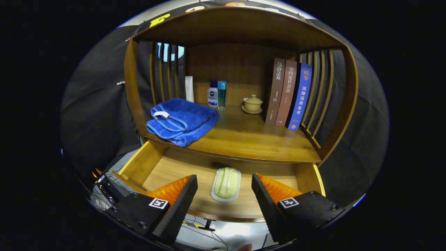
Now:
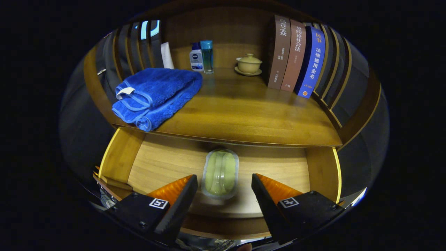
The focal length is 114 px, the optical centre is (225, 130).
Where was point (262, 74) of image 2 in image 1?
[262, 112]
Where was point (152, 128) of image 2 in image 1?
[185, 145]
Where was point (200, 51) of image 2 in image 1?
[216, 89]
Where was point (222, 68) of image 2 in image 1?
[232, 106]
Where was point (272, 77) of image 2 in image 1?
[268, 115]
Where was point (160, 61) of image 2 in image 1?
[183, 92]
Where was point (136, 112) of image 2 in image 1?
[172, 132]
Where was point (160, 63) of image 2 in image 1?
[183, 94]
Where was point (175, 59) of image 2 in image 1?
[195, 92]
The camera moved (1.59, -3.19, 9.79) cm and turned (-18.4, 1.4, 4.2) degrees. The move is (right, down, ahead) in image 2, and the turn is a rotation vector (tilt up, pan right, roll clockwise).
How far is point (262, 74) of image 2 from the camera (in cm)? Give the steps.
Same point in image 1: (262, 112)
Lens distortion: too large to triangulate
Depth ≈ 32.7 cm
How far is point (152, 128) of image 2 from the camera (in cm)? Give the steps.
Same point in image 1: (185, 145)
Lens distortion: too large to triangulate
Depth ≈ 16.2 cm
